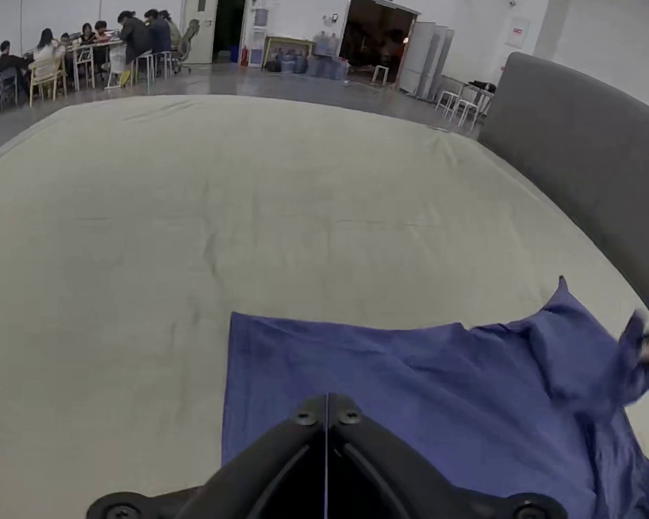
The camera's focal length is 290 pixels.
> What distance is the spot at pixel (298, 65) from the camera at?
5.11m, roughly.
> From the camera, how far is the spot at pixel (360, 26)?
Depth: 5.50m.
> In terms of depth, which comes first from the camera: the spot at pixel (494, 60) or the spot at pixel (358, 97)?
Closer: the spot at pixel (358, 97)
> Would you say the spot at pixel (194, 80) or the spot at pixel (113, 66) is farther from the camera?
the spot at pixel (194, 80)
